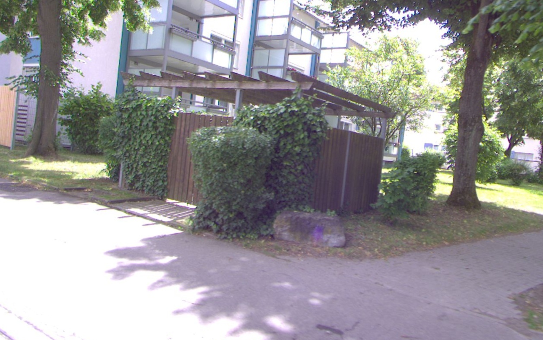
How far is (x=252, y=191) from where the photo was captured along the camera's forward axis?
6093mm

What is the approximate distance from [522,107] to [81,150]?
31177 mm

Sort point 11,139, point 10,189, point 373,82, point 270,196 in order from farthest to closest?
point 373,82 > point 11,139 > point 10,189 > point 270,196

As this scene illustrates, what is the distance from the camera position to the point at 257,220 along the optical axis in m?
6.35

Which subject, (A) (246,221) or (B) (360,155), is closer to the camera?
(A) (246,221)

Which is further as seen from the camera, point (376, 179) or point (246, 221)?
point (376, 179)

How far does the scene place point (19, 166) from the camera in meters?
11.2

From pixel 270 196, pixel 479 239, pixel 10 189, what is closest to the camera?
pixel 270 196

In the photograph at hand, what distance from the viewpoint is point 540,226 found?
970 centimetres

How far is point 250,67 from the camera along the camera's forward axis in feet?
78.4

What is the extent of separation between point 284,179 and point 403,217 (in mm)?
2346

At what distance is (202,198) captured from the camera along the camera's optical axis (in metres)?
6.46

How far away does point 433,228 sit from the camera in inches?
311

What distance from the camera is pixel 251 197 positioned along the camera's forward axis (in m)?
6.07

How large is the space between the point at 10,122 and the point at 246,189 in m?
12.0

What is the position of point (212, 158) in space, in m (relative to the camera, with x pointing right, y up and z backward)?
(-0.78, 0.16, -5.89)

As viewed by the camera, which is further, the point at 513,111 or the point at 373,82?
the point at 513,111

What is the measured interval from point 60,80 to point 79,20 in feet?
9.07

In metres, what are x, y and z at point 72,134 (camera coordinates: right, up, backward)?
(-6.62, 1.15, -15.21)

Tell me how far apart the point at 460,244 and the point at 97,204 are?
6.31 meters

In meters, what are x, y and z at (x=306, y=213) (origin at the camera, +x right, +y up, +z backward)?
(0.53, -0.62, -6.39)

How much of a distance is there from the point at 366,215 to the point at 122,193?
4.91 metres

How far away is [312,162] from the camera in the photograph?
6.91 m
